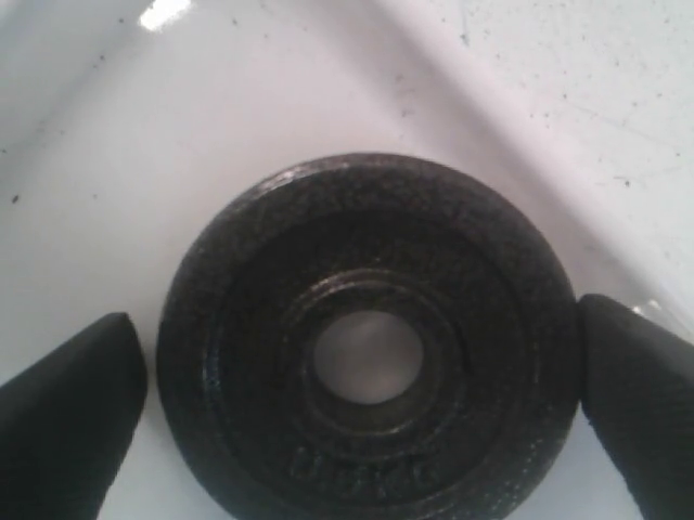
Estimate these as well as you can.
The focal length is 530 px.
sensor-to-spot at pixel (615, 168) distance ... 12.4 centimeters.
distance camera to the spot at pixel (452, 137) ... 12.1 centimeters.
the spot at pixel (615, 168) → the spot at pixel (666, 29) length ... 3.4 centimeters.
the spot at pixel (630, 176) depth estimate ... 12.4 centimeters.
